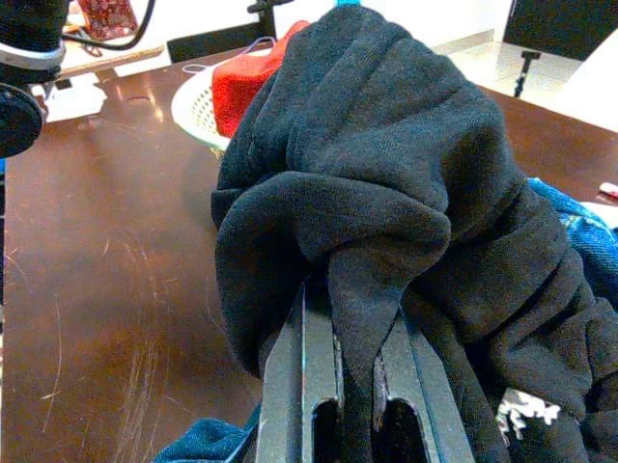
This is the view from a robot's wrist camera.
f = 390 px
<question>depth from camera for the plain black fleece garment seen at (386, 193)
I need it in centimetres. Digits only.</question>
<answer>7.2</answer>
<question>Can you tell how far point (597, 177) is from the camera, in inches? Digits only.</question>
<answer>15.7</answer>
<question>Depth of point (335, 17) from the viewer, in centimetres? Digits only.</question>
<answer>9.8</answer>
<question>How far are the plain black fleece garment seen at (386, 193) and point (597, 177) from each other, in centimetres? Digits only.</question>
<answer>43.8</answer>
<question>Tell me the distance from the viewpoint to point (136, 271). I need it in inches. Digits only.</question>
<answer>13.6</answer>
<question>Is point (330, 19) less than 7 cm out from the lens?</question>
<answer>Nope.</answer>
